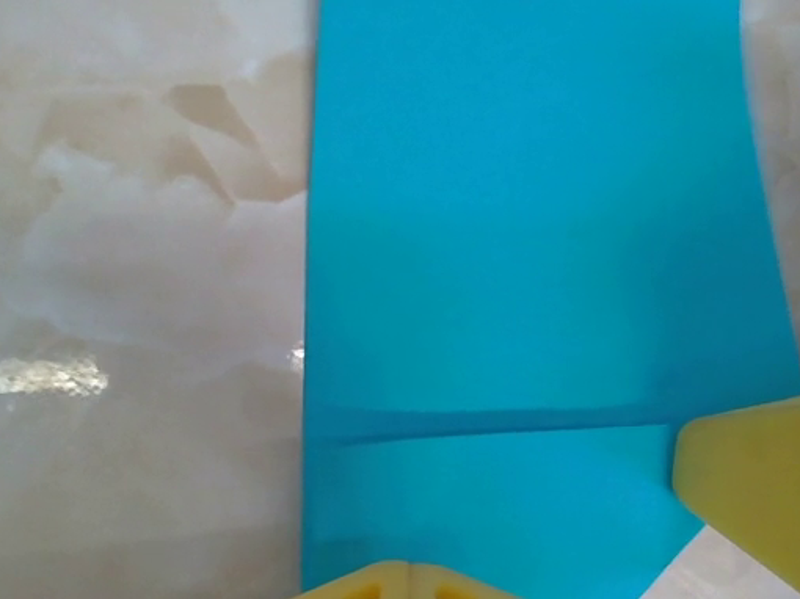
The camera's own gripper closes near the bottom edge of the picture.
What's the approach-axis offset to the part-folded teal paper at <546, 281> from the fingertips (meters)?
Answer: about 0.049 m
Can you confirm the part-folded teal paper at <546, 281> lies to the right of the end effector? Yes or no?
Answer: yes
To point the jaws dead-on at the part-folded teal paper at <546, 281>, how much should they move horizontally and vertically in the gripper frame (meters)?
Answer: right: 0.027 m; up: 0.034 m
